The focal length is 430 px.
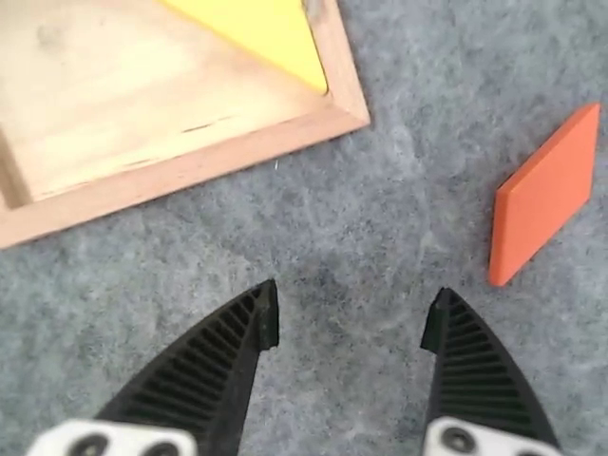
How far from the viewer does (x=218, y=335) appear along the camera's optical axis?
10.4 cm

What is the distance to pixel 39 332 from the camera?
13.9 cm

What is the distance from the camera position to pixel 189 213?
143 mm

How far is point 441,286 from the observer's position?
0.162 metres

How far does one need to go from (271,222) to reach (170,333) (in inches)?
2.02

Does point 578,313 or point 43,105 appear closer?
point 43,105

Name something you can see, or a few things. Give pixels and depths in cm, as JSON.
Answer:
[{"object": "orange parallelogram", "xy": [543, 196], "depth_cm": 15.7}]

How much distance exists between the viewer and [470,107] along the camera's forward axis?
0.156 m

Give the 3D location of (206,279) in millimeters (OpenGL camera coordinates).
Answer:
(-36, -18, -147)

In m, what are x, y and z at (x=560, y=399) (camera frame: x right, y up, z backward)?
(0.103, -0.071, -0.177)

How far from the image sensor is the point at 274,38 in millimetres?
132

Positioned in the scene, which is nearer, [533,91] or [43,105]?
[43,105]

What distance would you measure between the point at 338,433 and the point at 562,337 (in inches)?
3.87

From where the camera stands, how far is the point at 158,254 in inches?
5.63

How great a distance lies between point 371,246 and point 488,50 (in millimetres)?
82

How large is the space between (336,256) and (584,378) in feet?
0.392

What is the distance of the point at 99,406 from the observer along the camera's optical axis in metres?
0.146

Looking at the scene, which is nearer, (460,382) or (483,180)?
(460,382)
